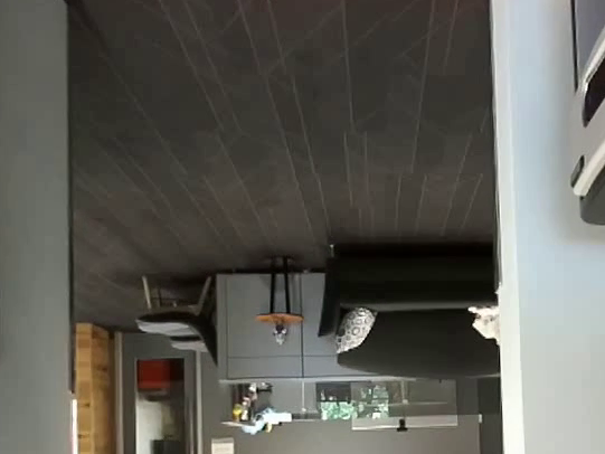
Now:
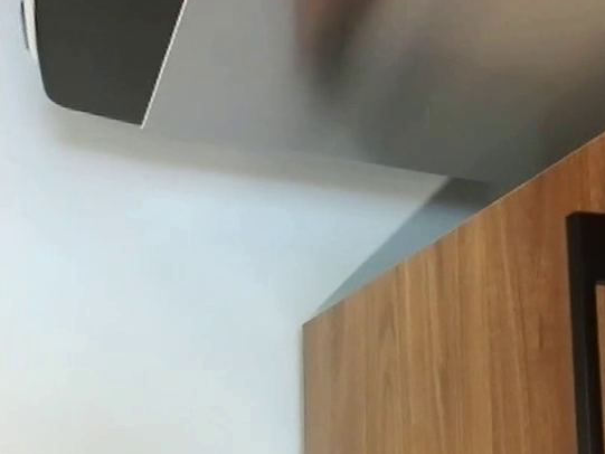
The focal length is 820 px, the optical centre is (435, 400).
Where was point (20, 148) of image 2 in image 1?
[531, 245]
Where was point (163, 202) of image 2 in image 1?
out of view
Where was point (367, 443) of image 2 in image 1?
out of view
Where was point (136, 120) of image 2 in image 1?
out of view
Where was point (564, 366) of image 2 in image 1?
out of view
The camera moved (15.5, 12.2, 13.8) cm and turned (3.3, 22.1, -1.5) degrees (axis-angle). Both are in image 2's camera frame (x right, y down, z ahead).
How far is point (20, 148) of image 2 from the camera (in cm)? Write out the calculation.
Match in image 1: (531, 245)
Lens distortion: small
Without the rotation = (531, 245) rotated by (-3.3, -22.1, 1.5) degrees = (213, 289)
Disparity in x = 213 - 20 = 193 px
Pixels from centre = 213 - 435 = -222 px
Depth = (focal length × move right - pixels from centre × move ahead) / disparity = (820 × 15.5 - (-222) × 13.8) / 193 = (12710 - (-3063.6)) / 193 = 15773.6 / 193 = 81.7 cm
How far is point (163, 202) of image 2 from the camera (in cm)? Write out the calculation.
Match in image 1: out of view, so can't triangulate
Depth by eye ≈ 86.6 cm
